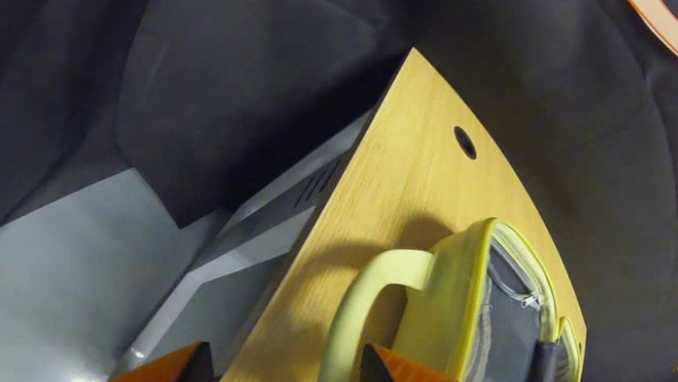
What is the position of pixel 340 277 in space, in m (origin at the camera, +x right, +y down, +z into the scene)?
(0.002, 0.060, 0.196)

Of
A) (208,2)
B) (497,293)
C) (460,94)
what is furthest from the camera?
(460,94)

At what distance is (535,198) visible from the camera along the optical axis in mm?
581

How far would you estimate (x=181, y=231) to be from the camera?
0.971 metres

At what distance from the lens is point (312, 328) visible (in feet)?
0.547

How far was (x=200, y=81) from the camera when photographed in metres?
0.546

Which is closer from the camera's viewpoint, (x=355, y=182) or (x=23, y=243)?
(x=355, y=182)

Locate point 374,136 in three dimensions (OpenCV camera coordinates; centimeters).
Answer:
(3.3, -5.6, 29.4)

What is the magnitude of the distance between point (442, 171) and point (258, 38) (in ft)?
1.249

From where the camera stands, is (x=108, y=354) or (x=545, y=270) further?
(x=108, y=354)

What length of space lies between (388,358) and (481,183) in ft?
1.234

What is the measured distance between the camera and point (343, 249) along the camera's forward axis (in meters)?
0.208

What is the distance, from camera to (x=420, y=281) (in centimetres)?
18.0

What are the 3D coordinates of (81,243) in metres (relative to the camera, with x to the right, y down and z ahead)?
(-0.750, 0.165, 0.733)

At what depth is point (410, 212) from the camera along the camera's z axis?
0.916ft

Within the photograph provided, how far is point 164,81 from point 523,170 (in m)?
0.713

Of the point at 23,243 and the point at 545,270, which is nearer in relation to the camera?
the point at 545,270

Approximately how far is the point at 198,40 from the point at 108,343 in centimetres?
91.0

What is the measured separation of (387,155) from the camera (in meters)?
0.295

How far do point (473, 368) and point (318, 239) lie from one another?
0.163 meters

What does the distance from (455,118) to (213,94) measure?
1.451 feet

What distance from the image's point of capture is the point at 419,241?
0.269 metres

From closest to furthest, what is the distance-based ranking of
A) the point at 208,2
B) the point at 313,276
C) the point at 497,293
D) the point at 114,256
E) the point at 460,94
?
the point at 313,276
the point at 497,293
the point at 208,2
the point at 460,94
the point at 114,256
